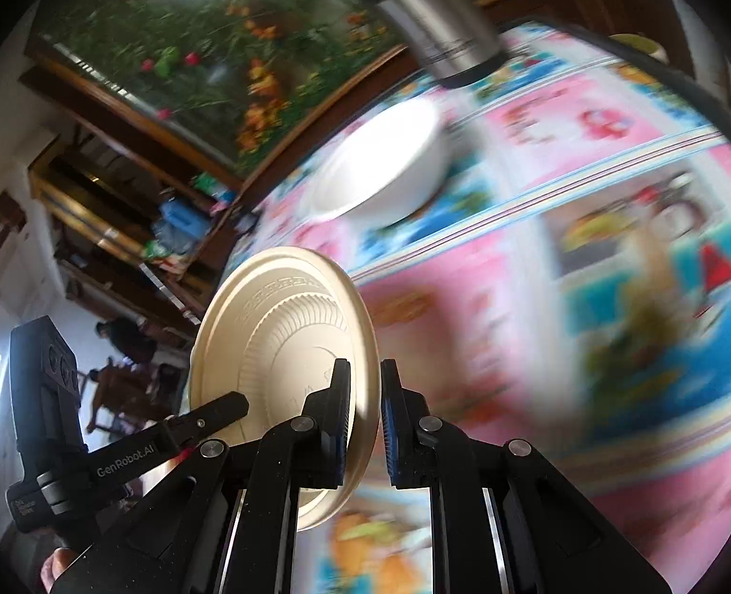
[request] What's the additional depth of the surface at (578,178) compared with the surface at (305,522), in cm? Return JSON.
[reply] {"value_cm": 4.2}
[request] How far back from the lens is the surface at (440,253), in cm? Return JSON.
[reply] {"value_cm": 19.6}
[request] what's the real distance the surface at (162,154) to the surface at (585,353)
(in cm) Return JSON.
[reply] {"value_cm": 193.6}
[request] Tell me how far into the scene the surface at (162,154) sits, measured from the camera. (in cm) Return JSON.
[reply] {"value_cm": 126.3}
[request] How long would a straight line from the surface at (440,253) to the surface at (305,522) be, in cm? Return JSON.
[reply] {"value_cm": 17.9}
